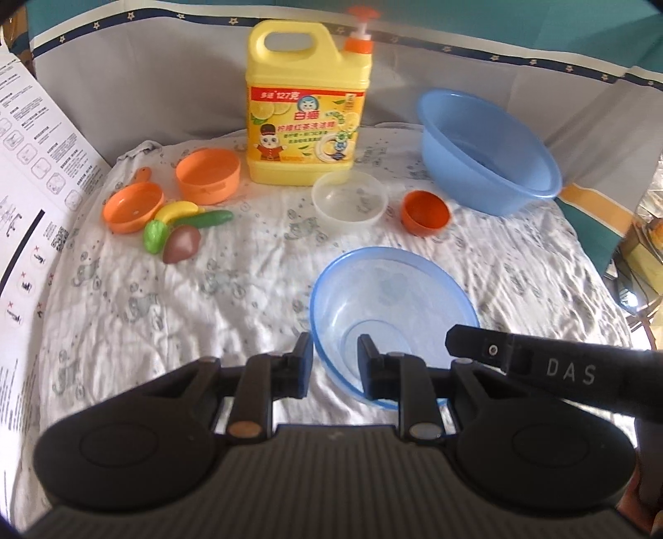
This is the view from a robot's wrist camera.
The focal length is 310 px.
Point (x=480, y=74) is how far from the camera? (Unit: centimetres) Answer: ~44.6cm
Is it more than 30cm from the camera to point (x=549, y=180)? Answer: yes
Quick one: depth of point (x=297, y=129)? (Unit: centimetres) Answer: ~35.7cm
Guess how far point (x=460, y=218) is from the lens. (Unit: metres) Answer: ~0.428m
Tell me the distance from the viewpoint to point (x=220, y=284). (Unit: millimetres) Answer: ~311mm
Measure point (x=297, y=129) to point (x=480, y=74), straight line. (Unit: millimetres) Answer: ~379mm
